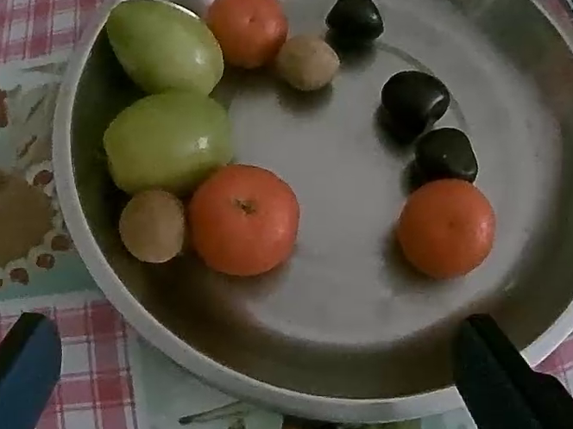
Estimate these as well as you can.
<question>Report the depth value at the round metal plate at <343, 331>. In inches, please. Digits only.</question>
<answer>7.3</answer>
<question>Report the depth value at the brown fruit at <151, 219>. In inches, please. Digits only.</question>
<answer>6.9</answer>
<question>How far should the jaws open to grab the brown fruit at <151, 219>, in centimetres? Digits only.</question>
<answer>2.3</answer>
